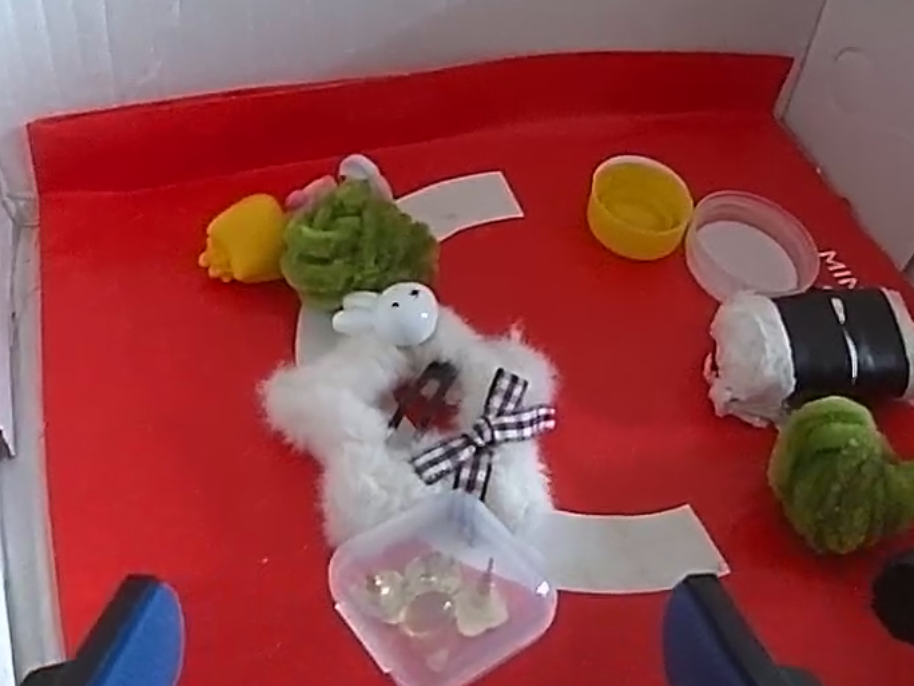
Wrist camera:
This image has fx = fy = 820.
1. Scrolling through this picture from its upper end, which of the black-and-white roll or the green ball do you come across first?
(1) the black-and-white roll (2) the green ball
1
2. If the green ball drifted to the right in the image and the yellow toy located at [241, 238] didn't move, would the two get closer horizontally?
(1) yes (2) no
2
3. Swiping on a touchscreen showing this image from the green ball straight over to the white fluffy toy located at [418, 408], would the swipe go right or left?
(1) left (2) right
1
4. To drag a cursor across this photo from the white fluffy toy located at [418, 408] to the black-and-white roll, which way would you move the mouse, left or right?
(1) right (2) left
1
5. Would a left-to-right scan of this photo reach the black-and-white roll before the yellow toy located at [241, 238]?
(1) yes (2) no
2
